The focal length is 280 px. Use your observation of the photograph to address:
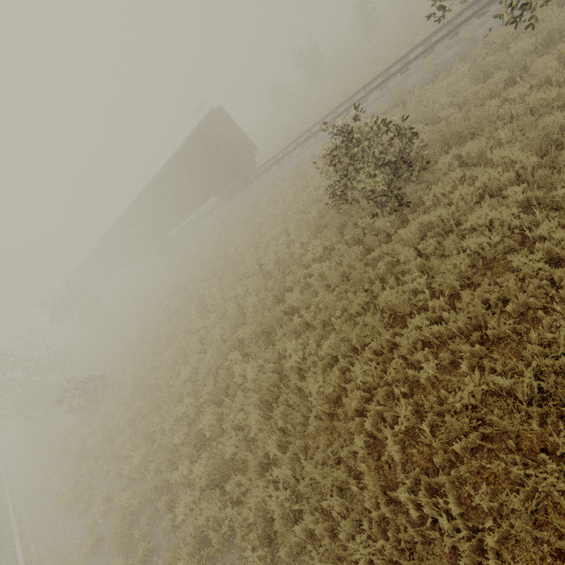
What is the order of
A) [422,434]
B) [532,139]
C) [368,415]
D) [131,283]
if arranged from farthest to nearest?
[131,283], [532,139], [368,415], [422,434]

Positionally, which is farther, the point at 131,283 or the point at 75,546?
the point at 131,283

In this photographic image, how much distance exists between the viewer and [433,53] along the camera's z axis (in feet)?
40.1

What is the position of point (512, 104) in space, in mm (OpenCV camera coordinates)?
(5991, -4634, 7359)

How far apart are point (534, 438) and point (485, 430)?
611mm

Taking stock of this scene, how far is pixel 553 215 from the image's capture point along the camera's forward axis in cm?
528

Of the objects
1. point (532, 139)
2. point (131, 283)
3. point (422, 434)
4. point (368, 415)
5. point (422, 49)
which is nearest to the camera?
point (422, 434)

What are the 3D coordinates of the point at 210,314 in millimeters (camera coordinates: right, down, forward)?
(-3269, 1464, 12836)

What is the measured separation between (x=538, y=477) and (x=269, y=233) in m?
11.6

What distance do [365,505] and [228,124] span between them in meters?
21.3

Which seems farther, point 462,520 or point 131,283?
point 131,283

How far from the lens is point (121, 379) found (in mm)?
14477

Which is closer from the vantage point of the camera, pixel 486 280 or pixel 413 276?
pixel 486 280

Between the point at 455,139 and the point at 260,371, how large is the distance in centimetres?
884

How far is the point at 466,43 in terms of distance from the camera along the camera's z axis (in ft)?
36.3

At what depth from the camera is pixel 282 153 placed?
64.5ft

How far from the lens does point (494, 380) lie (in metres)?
4.15

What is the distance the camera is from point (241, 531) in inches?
214

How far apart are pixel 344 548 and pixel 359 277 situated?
515 centimetres

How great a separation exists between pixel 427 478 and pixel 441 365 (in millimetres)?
1865

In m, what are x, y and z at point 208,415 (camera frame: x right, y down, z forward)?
(-2.00, 3.61, 7.68)

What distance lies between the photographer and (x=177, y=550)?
581cm
